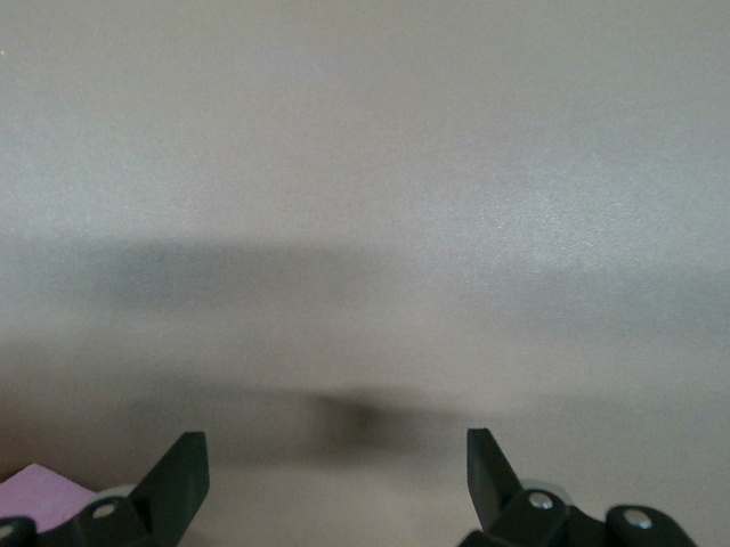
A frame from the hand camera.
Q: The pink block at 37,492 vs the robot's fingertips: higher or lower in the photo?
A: lower
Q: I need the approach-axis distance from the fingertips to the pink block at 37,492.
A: 1.5in
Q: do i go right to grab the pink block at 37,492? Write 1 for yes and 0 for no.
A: 0
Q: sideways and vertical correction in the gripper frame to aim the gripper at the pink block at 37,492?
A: left 5.7in, down 1.8in
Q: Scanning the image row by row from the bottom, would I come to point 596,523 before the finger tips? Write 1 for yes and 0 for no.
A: 1
